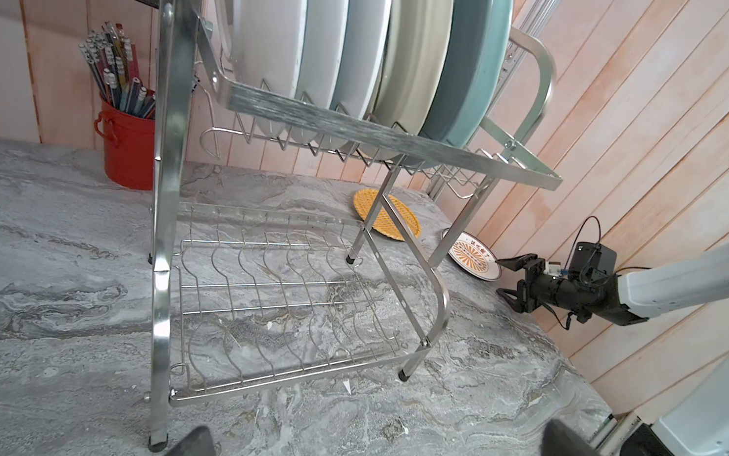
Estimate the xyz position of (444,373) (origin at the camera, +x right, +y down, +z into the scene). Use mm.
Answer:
(131, 224, 520)

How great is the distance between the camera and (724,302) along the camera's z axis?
22.46 inches

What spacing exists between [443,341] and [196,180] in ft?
1.718

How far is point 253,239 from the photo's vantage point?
567 millimetres

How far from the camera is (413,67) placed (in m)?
0.216

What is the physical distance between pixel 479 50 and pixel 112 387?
423mm

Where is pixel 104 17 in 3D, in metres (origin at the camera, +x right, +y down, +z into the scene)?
(-0.371, -0.279, 0.510)

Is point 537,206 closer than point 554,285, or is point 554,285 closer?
point 554,285

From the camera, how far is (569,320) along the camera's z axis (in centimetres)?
71.9

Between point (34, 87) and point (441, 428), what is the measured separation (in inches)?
29.41

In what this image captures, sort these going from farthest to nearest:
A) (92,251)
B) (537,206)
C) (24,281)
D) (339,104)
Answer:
(537,206) → (92,251) → (24,281) → (339,104)

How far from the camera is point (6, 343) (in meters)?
0.322

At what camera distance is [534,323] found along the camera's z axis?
29.45 inches

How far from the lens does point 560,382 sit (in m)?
0.626

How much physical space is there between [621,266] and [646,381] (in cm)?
22.8

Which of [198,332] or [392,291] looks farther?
[392,291]

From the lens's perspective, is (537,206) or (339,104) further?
(537,206)

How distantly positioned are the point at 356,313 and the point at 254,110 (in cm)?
42.8

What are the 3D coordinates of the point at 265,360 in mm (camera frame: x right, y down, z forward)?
(-125, 159, 415)

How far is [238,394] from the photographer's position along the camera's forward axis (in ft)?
1.212

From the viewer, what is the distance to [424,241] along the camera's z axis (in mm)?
812

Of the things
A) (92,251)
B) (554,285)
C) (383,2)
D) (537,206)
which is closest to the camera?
(383,2)

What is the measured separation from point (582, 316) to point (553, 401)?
15.7 centimetres
